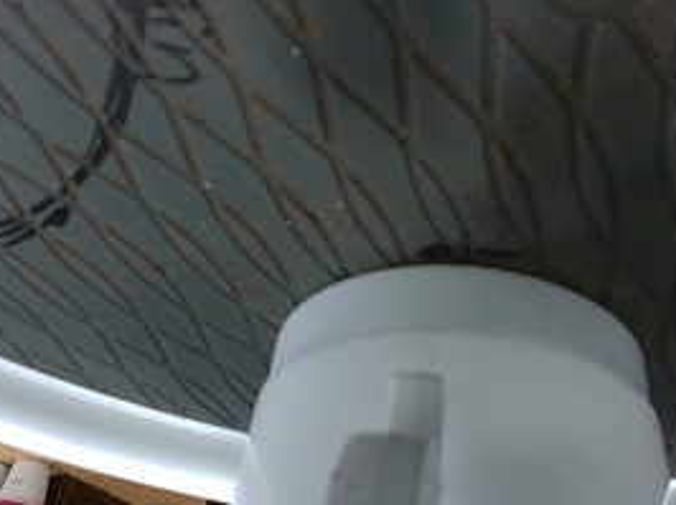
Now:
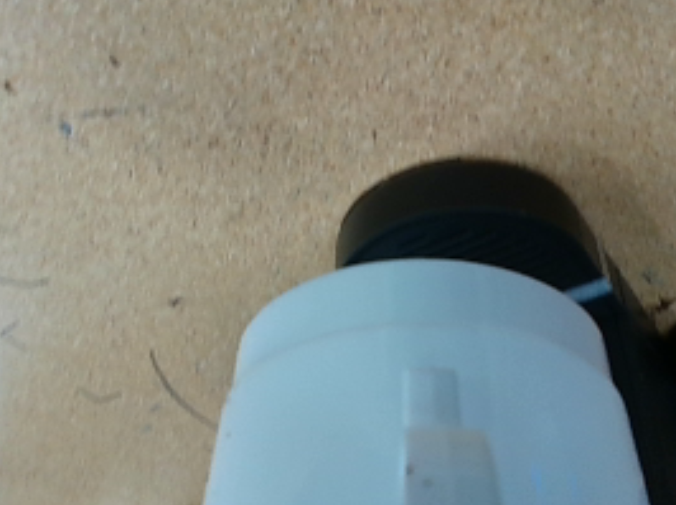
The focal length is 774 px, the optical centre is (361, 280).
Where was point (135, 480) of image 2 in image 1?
hidden
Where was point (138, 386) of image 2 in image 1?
hidden
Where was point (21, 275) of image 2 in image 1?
out of view
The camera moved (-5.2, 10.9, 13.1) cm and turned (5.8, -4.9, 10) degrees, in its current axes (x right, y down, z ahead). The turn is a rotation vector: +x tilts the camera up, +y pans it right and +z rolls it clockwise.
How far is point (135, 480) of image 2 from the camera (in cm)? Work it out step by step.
Same point in image 1: hidden, so can't triangulate
Depth ≈ 59.3 cm
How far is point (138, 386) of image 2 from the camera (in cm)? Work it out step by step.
Same point in image 1: hidden, so can't triangulate
Depth ≈ 48.5 cm
